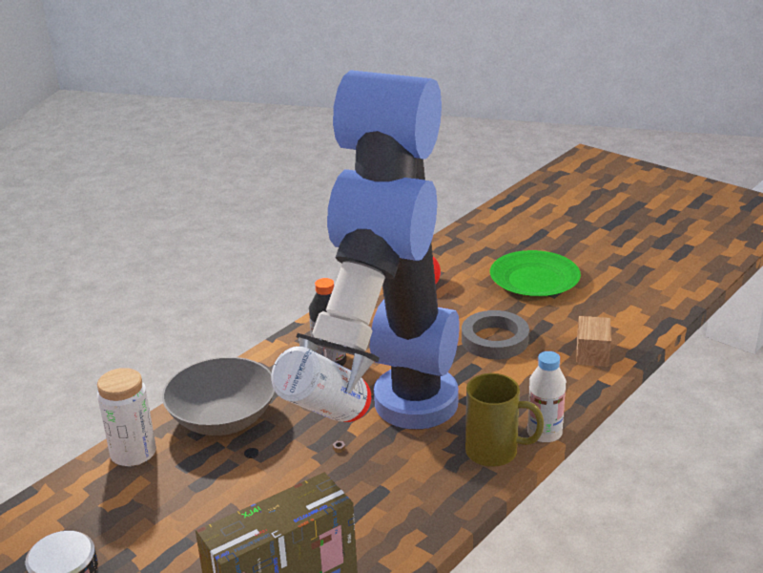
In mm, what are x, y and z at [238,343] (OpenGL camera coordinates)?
(-443, -176, -3256)

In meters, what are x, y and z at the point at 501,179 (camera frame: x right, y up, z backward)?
(0.481, 0.431, -4.209)

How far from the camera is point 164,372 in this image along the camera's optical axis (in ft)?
10.28

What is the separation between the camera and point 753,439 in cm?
278.4

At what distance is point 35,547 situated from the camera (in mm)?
1329

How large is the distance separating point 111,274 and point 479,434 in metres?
2.45

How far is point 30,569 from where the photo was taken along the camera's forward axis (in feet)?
4.26

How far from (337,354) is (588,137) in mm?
3098

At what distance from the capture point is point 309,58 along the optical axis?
483.3 cm

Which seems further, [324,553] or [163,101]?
[163,101]

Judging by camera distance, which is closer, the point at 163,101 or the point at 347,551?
the point at 347,551

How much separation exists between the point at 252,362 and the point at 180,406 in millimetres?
128

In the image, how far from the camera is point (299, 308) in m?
3.42

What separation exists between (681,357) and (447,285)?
144.1 cm

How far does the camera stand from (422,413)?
1545 mm

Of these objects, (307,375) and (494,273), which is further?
(494,273)

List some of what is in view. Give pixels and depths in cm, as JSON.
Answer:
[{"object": "block", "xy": [593, 341], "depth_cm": 166.4}]

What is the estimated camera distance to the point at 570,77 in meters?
4.56
